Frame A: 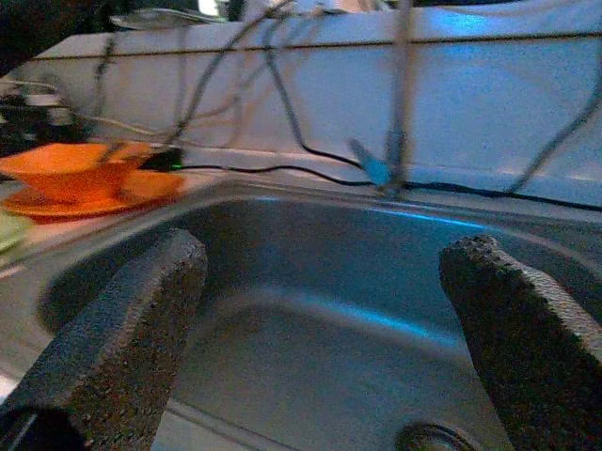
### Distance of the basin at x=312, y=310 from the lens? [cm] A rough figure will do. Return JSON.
{"answer_cm": 53}

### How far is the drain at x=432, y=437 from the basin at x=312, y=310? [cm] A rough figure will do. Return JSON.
{"answer_cm": 21}

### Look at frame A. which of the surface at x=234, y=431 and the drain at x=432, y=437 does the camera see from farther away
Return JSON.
{"answer": "drain at x=432, y=437"}

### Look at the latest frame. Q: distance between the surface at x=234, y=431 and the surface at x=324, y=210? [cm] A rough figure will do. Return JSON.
{"answer_cm": 35}

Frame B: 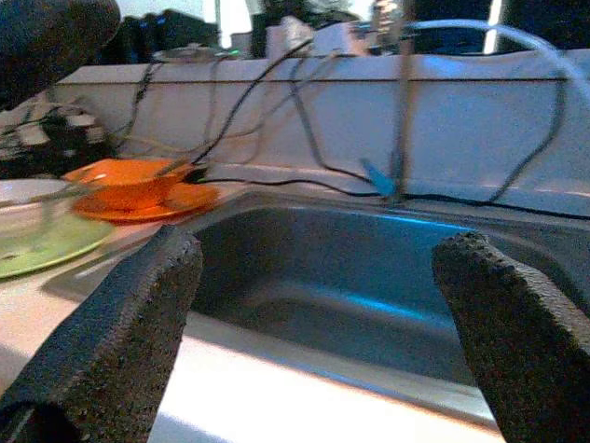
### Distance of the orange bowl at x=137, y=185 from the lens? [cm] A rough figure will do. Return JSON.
{"answer_cm": 53}

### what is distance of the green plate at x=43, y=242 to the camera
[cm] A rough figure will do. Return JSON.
{"answer_cm": 42}

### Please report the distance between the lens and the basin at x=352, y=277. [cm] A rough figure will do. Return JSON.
{"answer_cm": 61}

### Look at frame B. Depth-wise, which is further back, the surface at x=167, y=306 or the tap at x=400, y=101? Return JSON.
{"answer": "tap at x=400, y=101"}

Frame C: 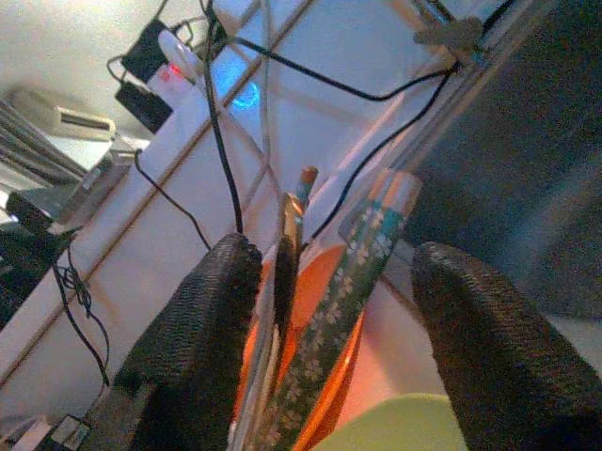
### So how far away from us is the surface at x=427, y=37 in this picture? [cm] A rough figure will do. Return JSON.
{"answer_cm": 39}

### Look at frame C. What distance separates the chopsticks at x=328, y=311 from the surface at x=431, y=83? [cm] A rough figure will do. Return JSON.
{"answer_cm": 43}

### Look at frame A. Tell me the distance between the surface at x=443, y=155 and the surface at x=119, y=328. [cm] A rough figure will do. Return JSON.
{"answer_cm": 51}

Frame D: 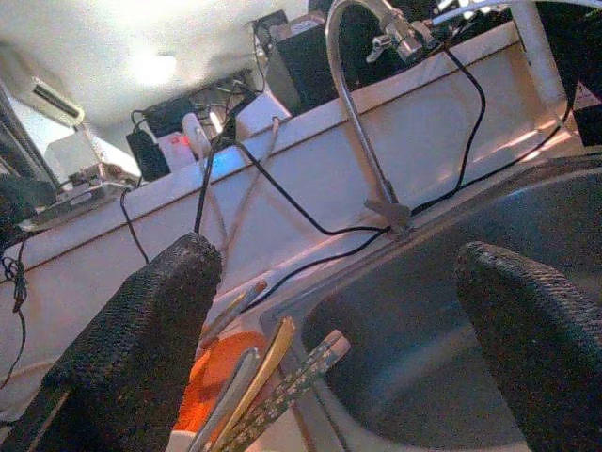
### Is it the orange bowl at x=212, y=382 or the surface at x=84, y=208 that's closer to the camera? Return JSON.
{"answer": "orange bowl at x=212, y=382"}

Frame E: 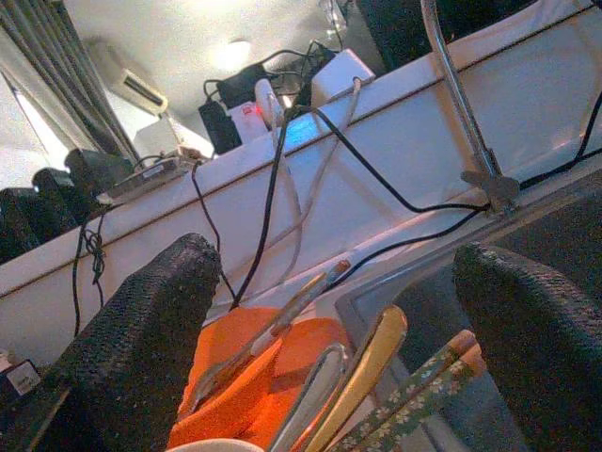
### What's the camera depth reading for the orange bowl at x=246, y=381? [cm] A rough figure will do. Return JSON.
{"answer_cm": 27}

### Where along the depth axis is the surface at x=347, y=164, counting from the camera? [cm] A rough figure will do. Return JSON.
{"answer_cm": 51}

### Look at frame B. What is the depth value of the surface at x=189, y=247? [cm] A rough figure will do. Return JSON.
{"answer_cm": 9}

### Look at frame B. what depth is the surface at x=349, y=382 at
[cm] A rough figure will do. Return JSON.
{"answer_cm": 23}

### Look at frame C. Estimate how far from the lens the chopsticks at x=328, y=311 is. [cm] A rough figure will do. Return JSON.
{"answer_cm": 10}

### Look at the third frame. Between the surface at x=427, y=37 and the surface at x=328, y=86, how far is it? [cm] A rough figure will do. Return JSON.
{"answer_cm": 12}

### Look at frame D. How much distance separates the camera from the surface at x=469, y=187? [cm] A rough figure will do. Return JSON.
{"answer_cm": 64}

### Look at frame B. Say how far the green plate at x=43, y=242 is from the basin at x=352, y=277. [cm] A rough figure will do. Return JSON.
{"answer_cm": 42}

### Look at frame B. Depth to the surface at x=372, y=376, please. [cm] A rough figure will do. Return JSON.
{"answer_cm": 24}

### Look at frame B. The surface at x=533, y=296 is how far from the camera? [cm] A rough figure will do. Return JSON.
{"answer_cm": 7}

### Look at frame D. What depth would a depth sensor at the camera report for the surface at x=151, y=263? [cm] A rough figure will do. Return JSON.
{"answer_cm": 8}

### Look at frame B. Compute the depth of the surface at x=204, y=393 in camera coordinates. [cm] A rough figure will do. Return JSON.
{"answer_cm": 23}

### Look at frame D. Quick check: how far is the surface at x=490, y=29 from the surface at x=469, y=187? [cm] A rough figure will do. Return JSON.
{"answer_cm": 26}

